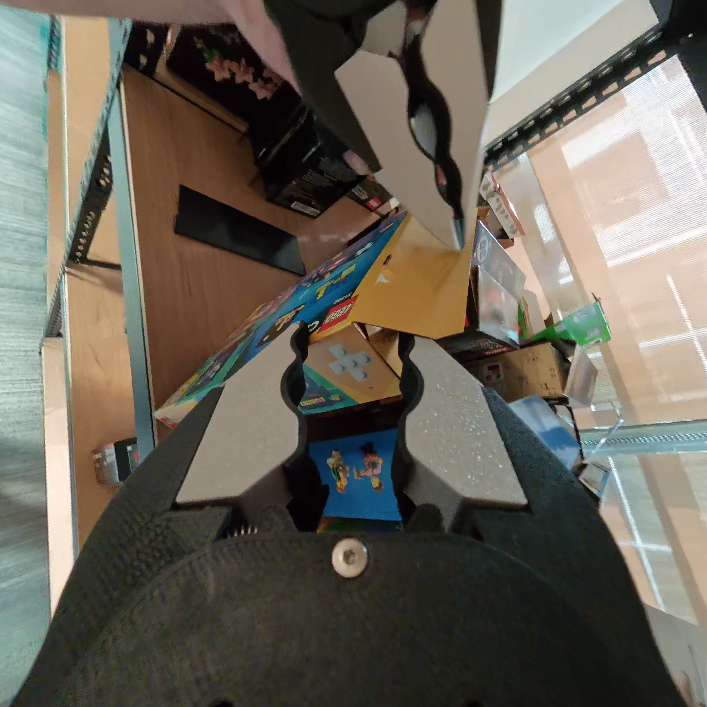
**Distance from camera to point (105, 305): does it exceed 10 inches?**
Yes

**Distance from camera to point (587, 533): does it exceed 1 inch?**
Yes

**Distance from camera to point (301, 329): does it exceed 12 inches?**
No

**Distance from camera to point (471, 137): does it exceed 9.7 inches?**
No

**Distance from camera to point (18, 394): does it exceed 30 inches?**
Yes

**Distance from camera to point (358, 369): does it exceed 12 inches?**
No

